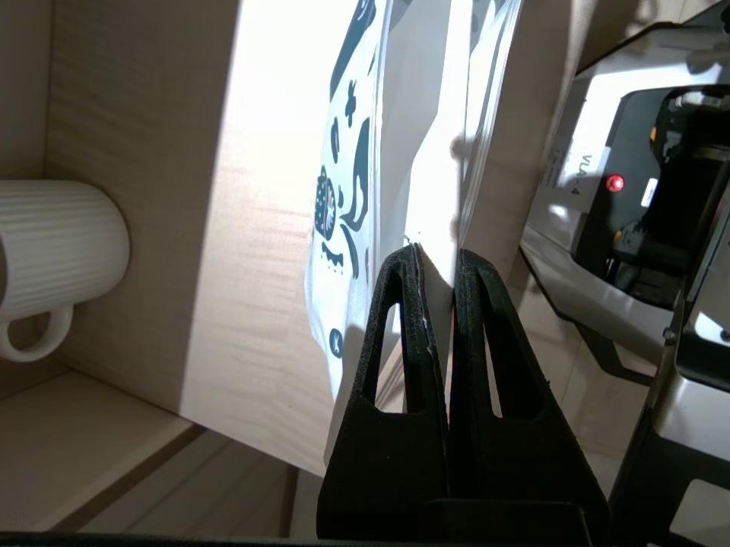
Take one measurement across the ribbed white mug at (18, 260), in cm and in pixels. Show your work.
Physical size ≈ 12.1 cm
Endpoints: (18, 181), (18, 361)
Size in the image = 361 - 181 = 180 px
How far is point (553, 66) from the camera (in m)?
0.277
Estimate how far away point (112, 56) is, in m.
0.343
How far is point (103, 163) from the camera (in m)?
0.361
